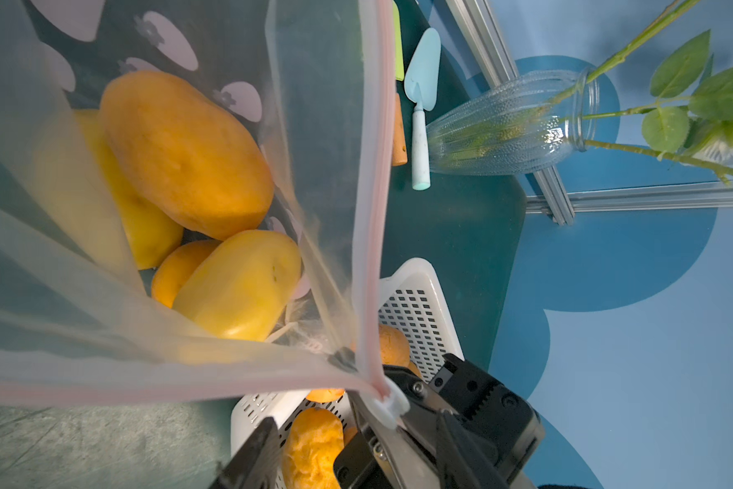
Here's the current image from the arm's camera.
The left-right offset of the white perforated basket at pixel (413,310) with respect to the end effector is 6.6 cm right.
Looking through the camera, the white perforated basket is about 32.4 cm away.
